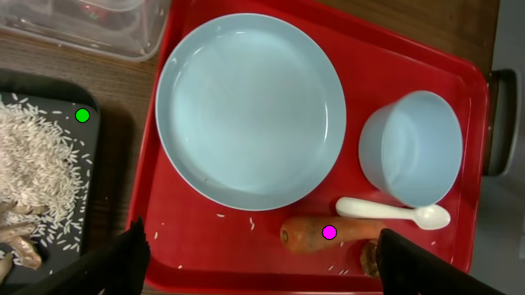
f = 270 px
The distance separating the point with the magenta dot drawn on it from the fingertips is 18.2 cm.
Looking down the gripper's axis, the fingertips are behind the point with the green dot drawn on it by 14.3 cm.
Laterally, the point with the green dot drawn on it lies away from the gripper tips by 15.2 cm to the left.
